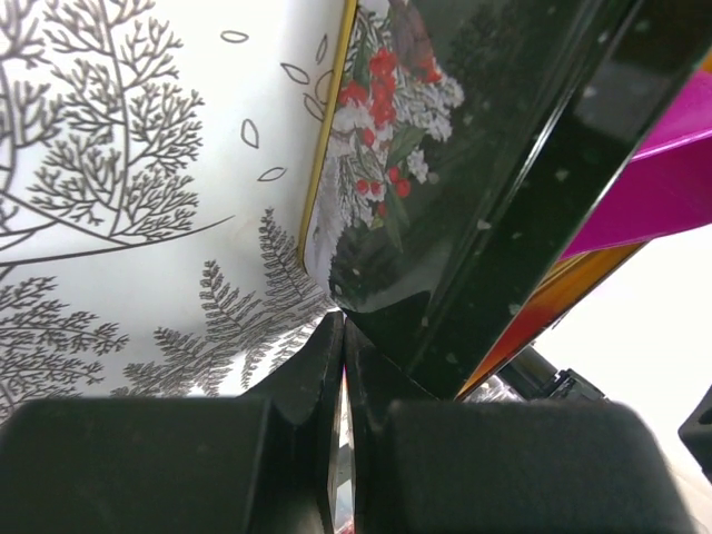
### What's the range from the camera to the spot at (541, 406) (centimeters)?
around 3.3cm

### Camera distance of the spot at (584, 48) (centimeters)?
around 5.6cm

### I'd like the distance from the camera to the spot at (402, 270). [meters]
around 0.094m

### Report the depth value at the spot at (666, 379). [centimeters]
around 72.2cm

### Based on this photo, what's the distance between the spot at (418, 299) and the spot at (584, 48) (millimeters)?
around 54mm

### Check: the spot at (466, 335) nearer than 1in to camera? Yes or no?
no

